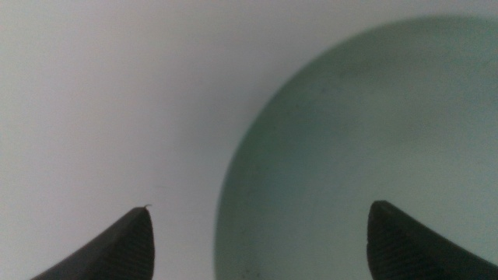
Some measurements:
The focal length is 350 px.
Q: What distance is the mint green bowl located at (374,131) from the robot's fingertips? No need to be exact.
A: 79 mm
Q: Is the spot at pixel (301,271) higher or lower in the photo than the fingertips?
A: lower
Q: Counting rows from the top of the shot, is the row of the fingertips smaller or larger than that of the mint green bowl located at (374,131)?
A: larger
